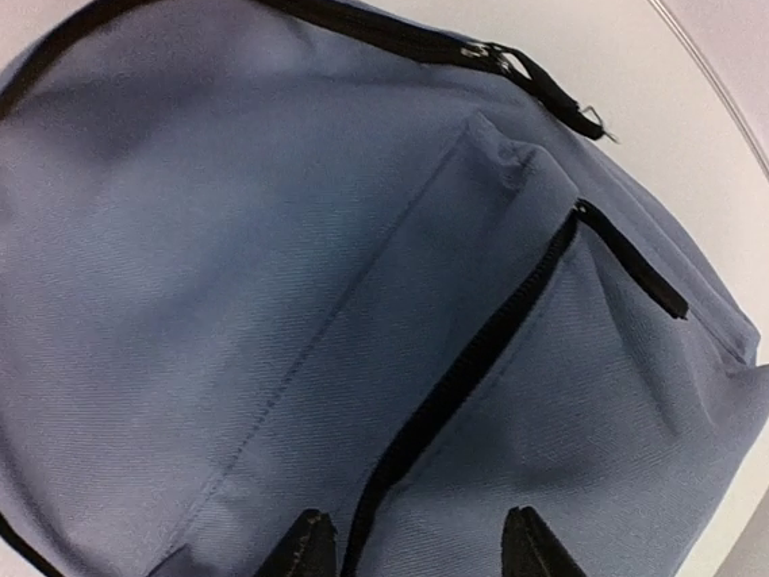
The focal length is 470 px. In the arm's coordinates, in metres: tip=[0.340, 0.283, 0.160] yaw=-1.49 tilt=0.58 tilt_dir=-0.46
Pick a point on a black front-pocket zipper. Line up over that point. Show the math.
Black front-pocket zipper: pixel (473, 361)
Where the gripper would land: (423, 515)
Gap right in the picture ≈ 0.015 m
Gap up in the picture ≈ 0.036 m
Picture right, in the arm's axes = (cos(yaw), sin(yaw)) = (cos(-1.49), sin(-1.49)) = (0.081, -0.997)
Picture up, in the arm's axes = (-sin(yaw), cos(yaw)) = (0.997, 0.081)
Move = gap right × picture right + gap up × picture up = 0.015 × (0.081, -0.997) + 0.036 × (0.997, 0.081) = (0.037, -0.012) m
New position = tip + move = (0.340, 0.283) + (0.037, -0.012) = (0.377, 0.271) m
Distance to move = √(0.037² + (-0.012)²) = 0.039 m
Lined up before moving (within 0.02 m)? 0.039 ≥ 0.02, so no
